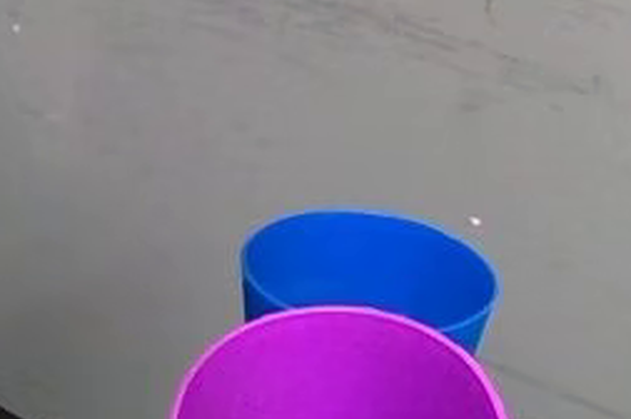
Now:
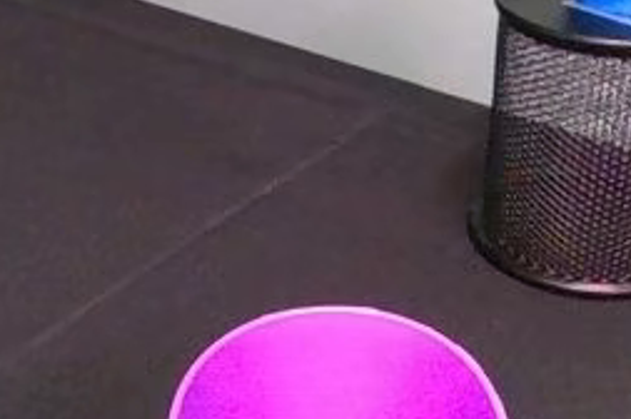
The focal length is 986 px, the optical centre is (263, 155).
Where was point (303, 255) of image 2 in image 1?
out of view
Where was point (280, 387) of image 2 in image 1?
moved
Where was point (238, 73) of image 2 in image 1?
out of view
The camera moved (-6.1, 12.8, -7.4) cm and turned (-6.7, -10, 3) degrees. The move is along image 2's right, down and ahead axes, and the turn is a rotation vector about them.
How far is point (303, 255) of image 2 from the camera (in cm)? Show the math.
Same point in image 1: out of view, so can't triangulate
Depth by eye ~ 38.3 cm
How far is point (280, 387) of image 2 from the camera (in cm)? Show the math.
Same point in image 1: it moved, so can't triangulate
Depth by eye ~ 16.5 cm
